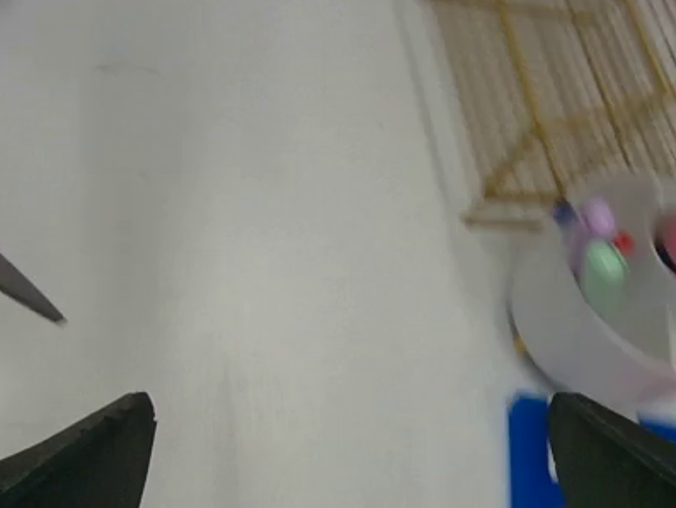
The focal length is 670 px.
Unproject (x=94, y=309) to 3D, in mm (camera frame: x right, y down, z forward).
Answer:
(-147, 34, 407)

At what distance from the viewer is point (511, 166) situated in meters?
0.548

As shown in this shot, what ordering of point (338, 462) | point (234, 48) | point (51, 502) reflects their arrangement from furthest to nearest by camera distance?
point (234, 48), point (338, 462), point (51, 502)

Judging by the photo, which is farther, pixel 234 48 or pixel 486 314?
pixel 234 48

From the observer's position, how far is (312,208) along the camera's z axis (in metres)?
0.484

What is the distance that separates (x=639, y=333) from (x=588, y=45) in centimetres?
35.4

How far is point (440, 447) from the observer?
1.366ft

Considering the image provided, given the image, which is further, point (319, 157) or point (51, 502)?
point (319, 157)

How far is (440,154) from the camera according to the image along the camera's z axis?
54.0cm

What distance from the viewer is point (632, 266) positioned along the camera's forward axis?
0.398 meters

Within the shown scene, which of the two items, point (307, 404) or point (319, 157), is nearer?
point (307, 404)

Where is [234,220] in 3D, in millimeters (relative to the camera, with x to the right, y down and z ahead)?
(-70, -22, 462)

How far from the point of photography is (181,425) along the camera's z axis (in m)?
0.385

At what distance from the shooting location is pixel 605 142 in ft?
1.937

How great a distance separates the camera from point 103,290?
41.4 centimetres

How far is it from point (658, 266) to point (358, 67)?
29.5 cm

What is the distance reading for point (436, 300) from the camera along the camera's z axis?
1.544 feet

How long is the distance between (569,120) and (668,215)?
0.224 metres

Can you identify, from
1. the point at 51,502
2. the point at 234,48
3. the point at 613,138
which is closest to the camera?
the point at 51,502

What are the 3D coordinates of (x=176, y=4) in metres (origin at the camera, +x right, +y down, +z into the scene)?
(-0.128, -0.196, 0.549)

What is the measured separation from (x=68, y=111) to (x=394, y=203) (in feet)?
0.777

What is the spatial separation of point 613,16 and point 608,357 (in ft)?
1.440

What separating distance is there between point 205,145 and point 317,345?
0.168m
